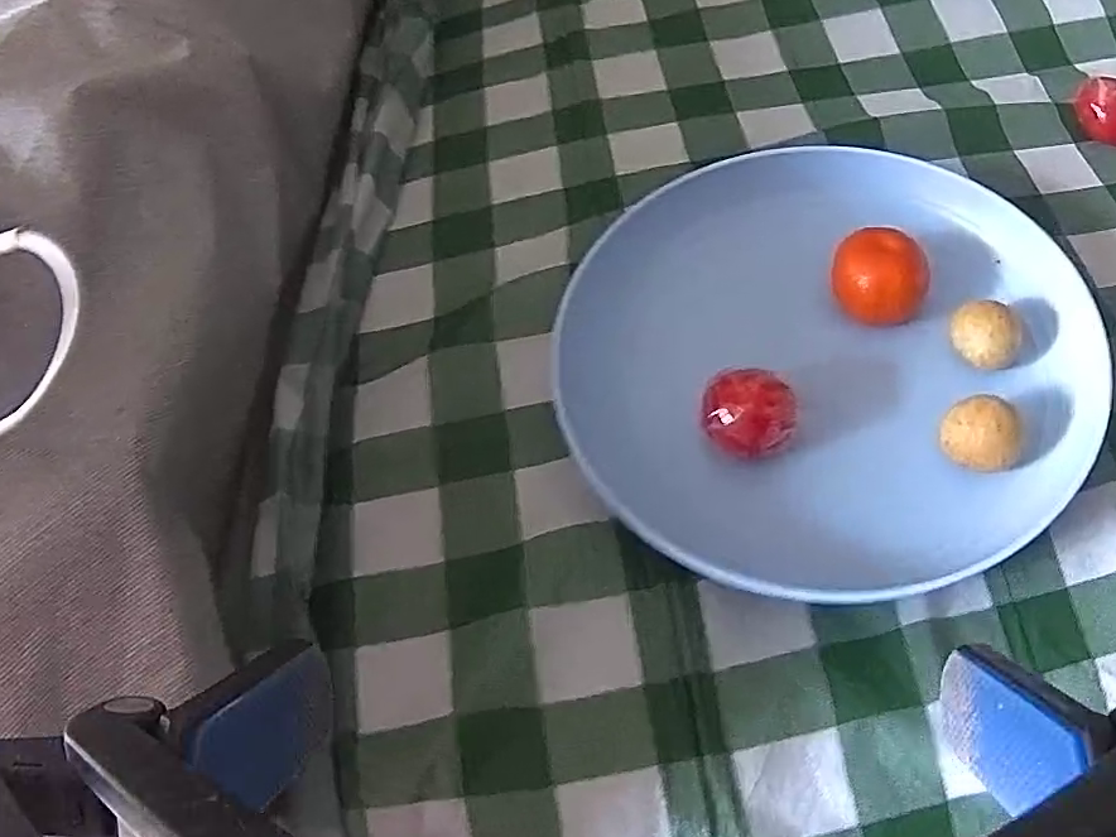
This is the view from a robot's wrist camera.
Input: Measuring x from the photo's centre, increasing to the right, is the red fruit at x=749, y=412's horizontal error positive or negative?
Output: Positive.
Input: Reading the photo right to left like a line of Arabic text, do you come to the red fruit at x=749, y=412 before or after the photo's centre?
Output: Before.
